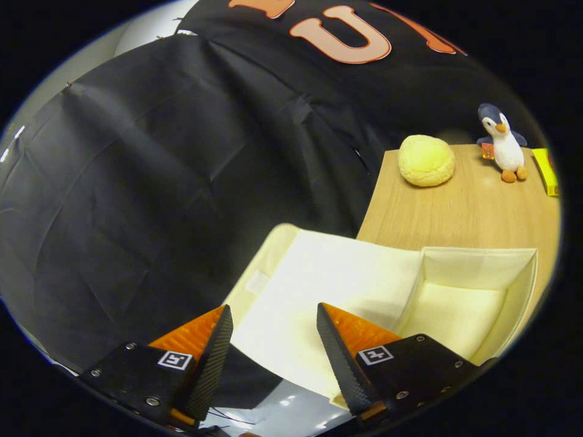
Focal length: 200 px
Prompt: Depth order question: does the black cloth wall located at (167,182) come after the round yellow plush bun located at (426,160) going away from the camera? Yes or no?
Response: Yes

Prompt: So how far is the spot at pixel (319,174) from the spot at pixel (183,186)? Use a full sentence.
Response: The distance of the spot at pixel (319,174) from the spot at pixel (183,186) is about 58.7 centimetres.

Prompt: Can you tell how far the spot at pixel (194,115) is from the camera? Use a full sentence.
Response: Measured from the camera, the spot at pixel (194,115) is 53.5 centimetres away.

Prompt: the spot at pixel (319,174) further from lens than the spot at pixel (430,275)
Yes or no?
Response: Yes

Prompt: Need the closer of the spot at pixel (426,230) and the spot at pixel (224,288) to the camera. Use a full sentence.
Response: Out of the spot at pixel (426,230) and the spot at pixel (224,288), closest to the camera is the spot at pixel (426,230).

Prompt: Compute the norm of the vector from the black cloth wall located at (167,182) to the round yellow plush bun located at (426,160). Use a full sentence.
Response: Between the black cloth wall located at (167,182) and the round yellow plush bun located at (426,160), the distance is 70.3 centimetres.

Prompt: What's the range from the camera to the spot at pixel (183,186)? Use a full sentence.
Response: The spot at pixel (183,186) sits 53.3 centimetres from the camera.

